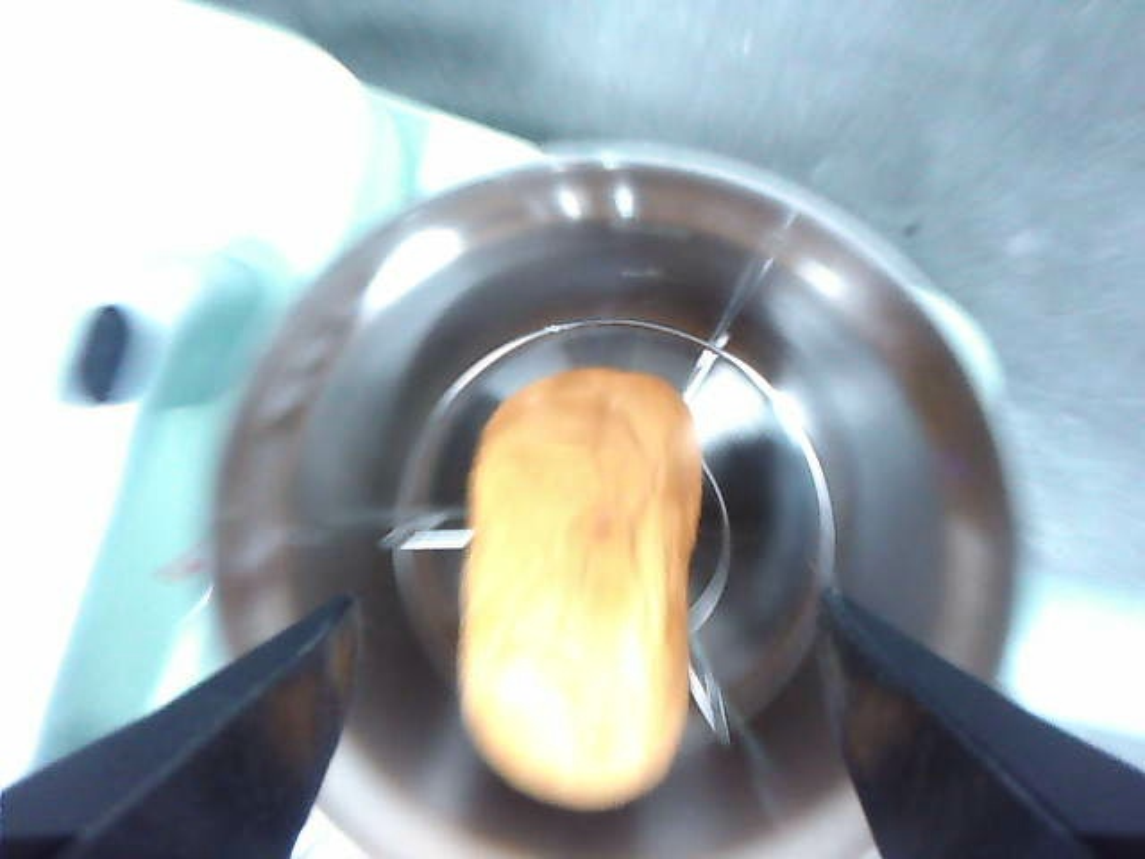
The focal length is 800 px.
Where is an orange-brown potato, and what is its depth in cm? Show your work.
Position in the image: (578, 582)
Edges: (562, 807), (592, 369)
Apparent size = √((592 − 562)² + (807 − 369)²) = 439 px
Real size ≈ 9.6 cm
Depth = focal length × real size ÷ apparent size = 800 × 9.6 ÷ 439 = 17.5 cm
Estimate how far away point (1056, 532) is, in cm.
29.0
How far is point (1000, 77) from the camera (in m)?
0.291
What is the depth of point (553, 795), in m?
0.172
